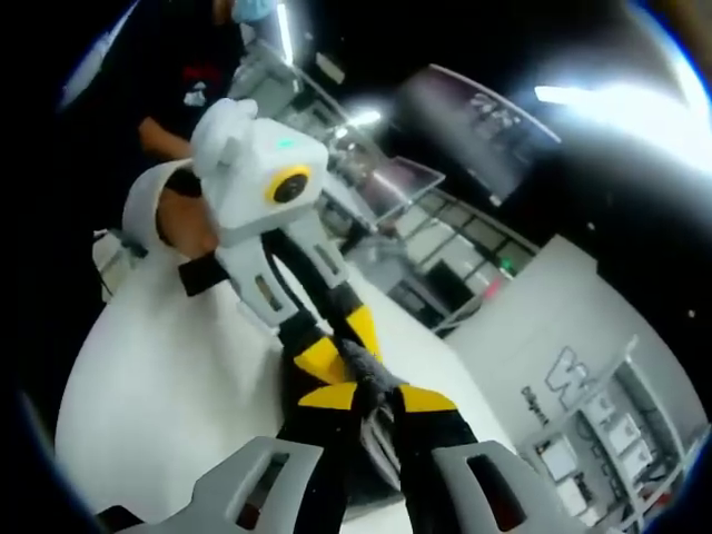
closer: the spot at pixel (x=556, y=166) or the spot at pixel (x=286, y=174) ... spot at pixel (x=286, y=174)
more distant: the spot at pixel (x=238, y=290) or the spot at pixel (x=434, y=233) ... spot at pixel (x=434, y=233)
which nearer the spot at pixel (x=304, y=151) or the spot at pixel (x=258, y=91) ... spot at pixel (x=304, y=151)
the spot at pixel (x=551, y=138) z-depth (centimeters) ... 46.4
